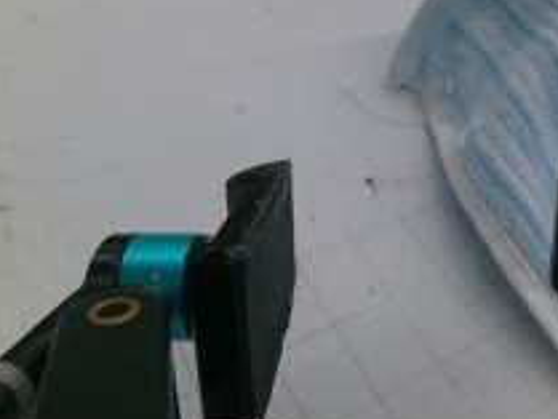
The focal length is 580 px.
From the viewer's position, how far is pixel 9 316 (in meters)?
0.163

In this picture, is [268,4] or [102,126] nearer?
[102,126]

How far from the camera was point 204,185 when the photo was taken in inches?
7.71

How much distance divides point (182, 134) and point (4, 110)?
2.37 inches

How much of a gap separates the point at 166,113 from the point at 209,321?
0.502 ft

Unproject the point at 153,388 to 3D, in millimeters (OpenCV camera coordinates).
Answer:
(-12, 17, 60)

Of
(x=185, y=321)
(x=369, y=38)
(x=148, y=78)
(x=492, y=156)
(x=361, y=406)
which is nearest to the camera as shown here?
(x=185, y=321)

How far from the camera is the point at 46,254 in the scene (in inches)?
6.93

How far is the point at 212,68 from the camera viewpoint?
236mm

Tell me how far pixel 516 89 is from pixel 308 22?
10.5cm

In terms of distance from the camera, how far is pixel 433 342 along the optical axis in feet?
0.534

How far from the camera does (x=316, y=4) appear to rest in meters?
0.274

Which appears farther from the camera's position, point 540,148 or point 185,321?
point 540,148

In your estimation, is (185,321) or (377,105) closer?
(185,321)

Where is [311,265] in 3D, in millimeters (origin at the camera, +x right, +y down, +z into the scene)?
(10, 17, 178)

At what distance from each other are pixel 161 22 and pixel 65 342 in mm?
210

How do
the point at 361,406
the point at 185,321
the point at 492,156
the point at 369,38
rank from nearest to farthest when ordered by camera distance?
1. the point at 185,321
2. the point at 361,406
3. the point at 492,156
4. the point at 369,38

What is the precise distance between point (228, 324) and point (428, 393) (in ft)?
0.319

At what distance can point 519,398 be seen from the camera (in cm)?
15.3

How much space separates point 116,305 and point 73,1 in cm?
22.2

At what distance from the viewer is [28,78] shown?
0.224 metres

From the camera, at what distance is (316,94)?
9.07 inches

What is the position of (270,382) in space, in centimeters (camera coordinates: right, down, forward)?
(-0.1, 2.5, 8.6)
